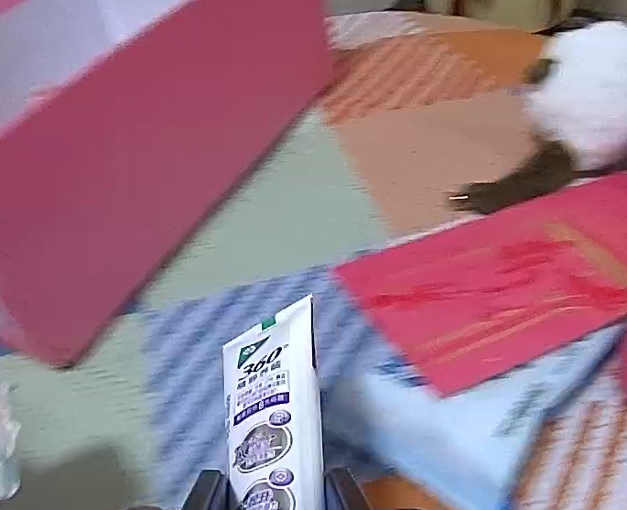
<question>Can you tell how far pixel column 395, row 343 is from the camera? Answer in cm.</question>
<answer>Around 24.5 centimetres</answer>
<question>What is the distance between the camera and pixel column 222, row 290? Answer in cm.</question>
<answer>Around 31.6 centimetres</answer>
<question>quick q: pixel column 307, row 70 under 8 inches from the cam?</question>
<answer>Nope</answer>
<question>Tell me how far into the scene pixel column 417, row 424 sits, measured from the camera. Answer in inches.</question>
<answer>Around 8.6 inches</answer>
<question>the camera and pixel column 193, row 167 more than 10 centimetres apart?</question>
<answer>Yep</answer>
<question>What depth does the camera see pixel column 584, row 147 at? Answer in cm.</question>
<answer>Around 32.7 centimetres</answer>
